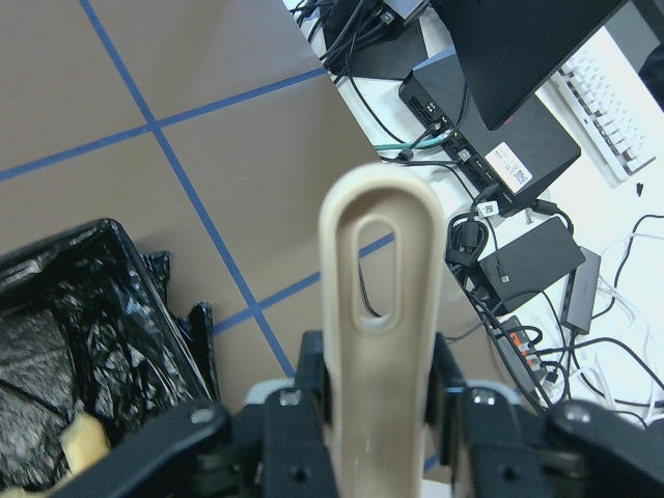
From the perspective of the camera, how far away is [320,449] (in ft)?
0.291

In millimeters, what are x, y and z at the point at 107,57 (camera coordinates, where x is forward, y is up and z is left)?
(588, 234, 282)

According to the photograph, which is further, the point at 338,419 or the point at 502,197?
the point at 502,197

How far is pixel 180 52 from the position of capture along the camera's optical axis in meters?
0.620

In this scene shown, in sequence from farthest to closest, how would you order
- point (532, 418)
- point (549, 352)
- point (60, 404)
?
point (549, 352)
point (60, 404)
point (532, 418)

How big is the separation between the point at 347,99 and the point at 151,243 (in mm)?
437

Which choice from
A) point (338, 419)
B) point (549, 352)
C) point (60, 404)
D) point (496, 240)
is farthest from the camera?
point (496, 240)

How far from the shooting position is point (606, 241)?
0.856 meters

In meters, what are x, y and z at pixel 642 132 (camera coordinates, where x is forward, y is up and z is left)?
(0.922, 0.223, -0.590)

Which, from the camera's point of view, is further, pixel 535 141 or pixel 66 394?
pixel 535 141

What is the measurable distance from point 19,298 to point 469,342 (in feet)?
1.629

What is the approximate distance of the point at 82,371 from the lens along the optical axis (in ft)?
1.442

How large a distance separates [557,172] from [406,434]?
0.799 metres

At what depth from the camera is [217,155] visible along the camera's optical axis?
59.1 centimetres

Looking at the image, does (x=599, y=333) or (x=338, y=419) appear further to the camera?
(x=599, y=333)

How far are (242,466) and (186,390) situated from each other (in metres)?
0.360

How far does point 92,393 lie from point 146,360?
0.055 meters

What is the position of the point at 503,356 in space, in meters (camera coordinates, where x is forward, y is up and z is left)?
(0.623, -0.141, -0.217)

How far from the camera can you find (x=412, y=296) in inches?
5.54

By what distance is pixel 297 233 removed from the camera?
0.590 m

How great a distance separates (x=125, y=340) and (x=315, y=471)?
41.4cm

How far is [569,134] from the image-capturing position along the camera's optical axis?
2.855 feet

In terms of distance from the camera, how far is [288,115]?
640 mm
